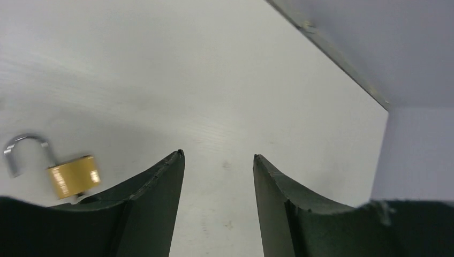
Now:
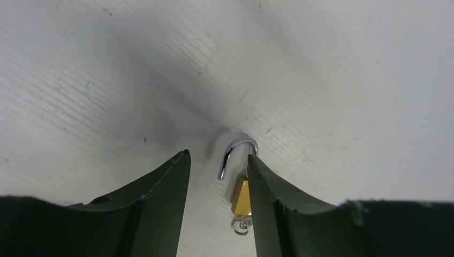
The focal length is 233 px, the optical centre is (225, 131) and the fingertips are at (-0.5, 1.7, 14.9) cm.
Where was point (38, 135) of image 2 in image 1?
out of view
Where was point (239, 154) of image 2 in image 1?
[33, 151]
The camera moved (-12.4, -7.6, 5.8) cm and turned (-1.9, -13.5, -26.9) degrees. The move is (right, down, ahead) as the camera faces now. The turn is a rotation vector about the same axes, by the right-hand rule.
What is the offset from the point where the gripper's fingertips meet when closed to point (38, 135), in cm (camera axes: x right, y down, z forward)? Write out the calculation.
Match in image 1: out of view, so can't triangulate
Depth by eye ≈ 13.0 cm
Right of the camera ≈ -10.6 cm
Down from the camera ≈ 0.2 cm
From the fingertips = (right, down, depth) − fingertips = (-10.6, 0.2, 13.0) − (-0.5, 1.7, 14.9) = (-10.1, -1.5, -1.9) cm
Between the fingers? no
